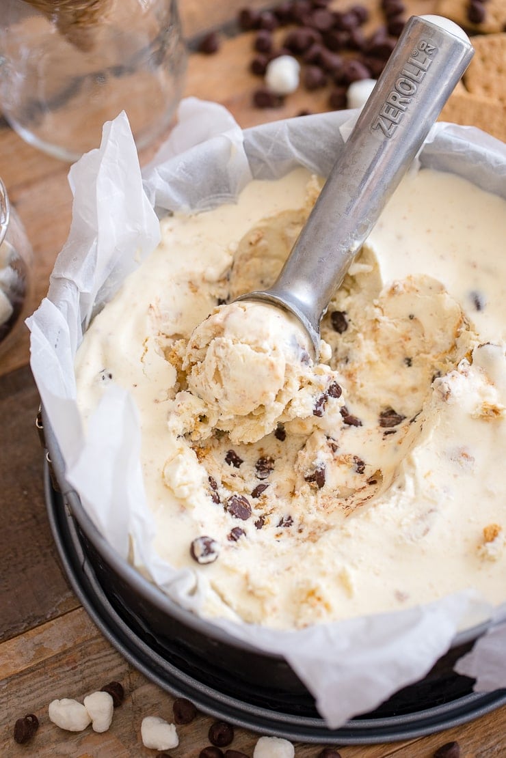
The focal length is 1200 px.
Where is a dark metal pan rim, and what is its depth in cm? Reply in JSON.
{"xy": [154, 589], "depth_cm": 46.2}
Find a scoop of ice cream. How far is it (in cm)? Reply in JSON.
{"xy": [249, 372], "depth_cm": 49.9}
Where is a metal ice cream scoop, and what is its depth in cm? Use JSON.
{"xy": [369, 166], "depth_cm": 52.6}
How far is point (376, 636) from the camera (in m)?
0.442
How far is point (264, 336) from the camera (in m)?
0.504
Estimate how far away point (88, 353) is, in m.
0.535
